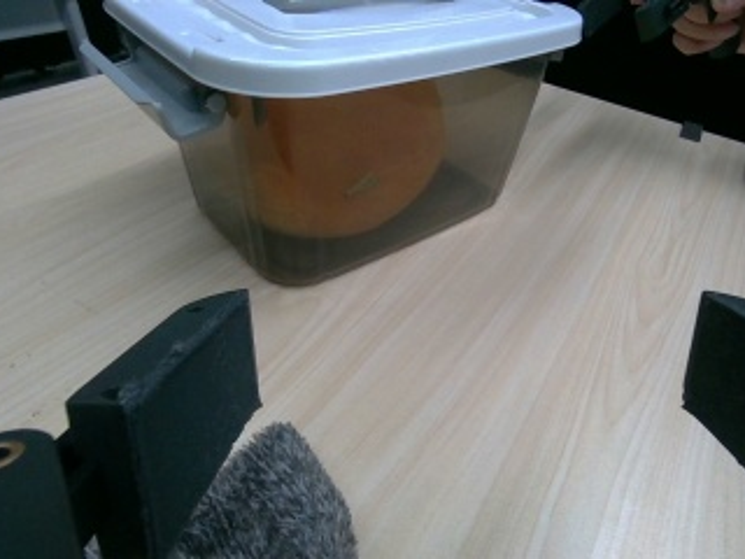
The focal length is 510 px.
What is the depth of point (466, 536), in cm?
19.7
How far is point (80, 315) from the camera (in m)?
0.257
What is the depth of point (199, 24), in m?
0.214
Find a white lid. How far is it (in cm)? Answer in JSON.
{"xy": [257, 50], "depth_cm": 19.9}
